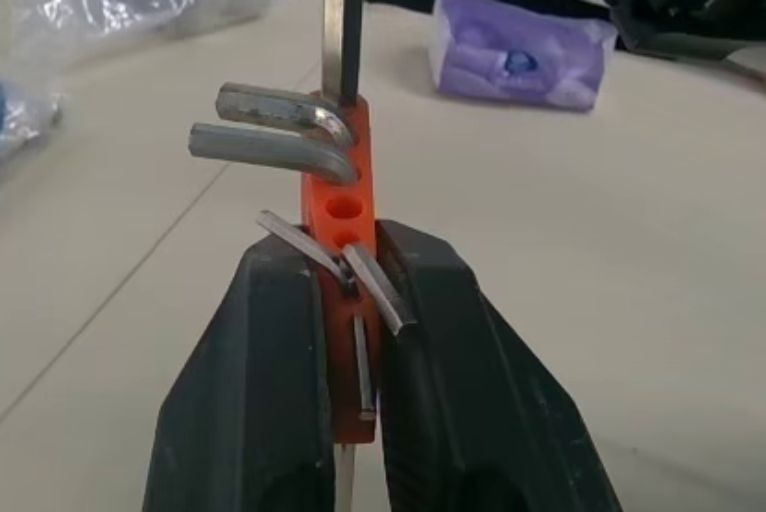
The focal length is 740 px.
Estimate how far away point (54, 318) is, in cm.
32.9
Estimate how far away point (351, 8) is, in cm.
8.6
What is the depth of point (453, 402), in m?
0.062
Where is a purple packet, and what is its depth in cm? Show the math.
Pixel: (497, 50)
Endpoints: (433, 41), (605, 65)
Size in pixels = √((605 − 433)² + (65 − 41)²) = 174 px
Real size ≈ 12.9 cm
Distance = focal length × real size ÷ size in pixels = 740 × 12.9 ÷ 174 = 54.9 cm
